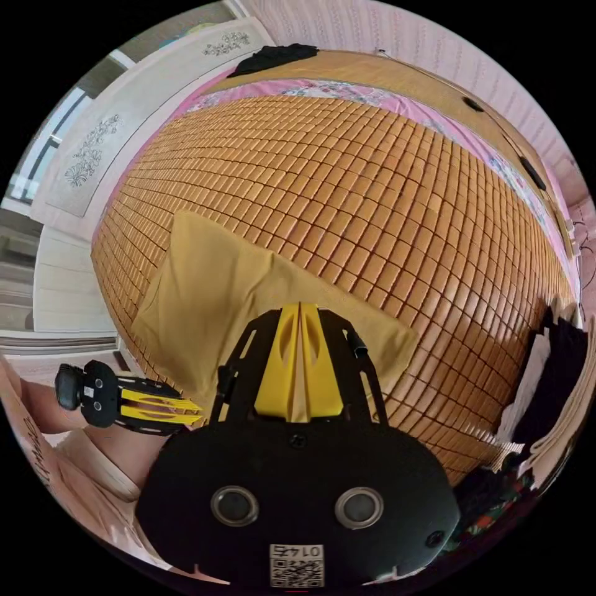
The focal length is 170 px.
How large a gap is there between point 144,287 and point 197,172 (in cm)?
30.3

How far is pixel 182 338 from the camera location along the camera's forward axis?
0.282m

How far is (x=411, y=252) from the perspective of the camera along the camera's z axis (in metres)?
0.214

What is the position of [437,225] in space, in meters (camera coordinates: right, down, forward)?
(0.223, -0.124, 0.205)

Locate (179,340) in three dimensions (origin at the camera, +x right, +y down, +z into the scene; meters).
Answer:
(-0.222, 0.068, 0.284)

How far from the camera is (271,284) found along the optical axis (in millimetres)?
253

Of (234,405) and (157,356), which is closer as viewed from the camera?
(234,405)

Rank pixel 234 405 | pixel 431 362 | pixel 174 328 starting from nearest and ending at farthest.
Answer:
pixel 234 405 < pixel 431 362 < pixel 174 328

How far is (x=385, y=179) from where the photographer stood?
22.7cm

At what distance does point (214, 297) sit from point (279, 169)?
26.1 centimetres

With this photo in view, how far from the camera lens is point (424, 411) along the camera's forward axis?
19.0cm

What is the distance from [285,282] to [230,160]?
1.056ft

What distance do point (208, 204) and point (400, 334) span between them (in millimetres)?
406

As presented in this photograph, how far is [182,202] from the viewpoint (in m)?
0.313

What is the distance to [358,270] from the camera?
0.230 m

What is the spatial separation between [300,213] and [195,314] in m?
0.244

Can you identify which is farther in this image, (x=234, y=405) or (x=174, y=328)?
(x=174, y=328)

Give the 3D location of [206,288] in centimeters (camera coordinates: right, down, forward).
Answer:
(-15.4, -2.8, 27.6)

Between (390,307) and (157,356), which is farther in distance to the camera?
(157,356)

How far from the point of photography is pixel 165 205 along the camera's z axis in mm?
329

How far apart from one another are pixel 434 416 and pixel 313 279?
0.286 m

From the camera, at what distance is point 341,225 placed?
0.238 m

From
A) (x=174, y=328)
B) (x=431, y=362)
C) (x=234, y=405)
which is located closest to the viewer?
(x=234, y=405)
